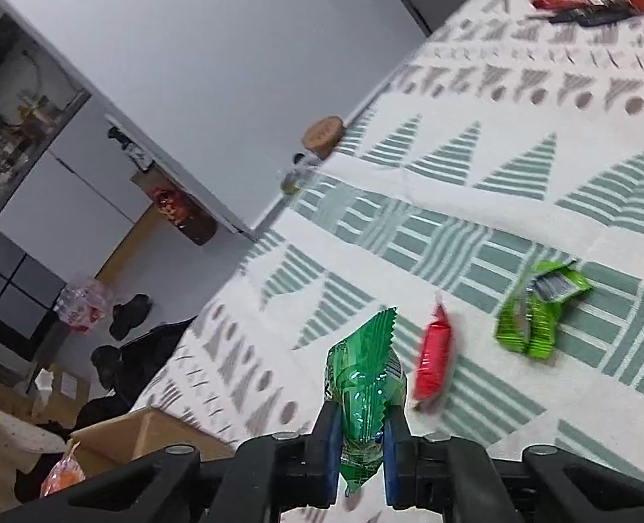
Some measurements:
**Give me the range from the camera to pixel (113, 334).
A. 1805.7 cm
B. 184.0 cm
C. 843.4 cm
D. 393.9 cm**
B. 184.0 cm

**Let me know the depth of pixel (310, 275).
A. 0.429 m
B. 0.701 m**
A. 0.429 m

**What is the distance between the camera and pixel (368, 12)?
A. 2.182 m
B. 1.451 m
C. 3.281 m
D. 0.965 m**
B. 1.451 m

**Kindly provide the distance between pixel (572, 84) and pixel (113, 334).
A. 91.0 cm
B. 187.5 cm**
B. 187.5 cm

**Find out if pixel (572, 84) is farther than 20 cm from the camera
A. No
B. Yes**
B. Yes

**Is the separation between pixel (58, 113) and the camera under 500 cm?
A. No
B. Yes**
B. Yes

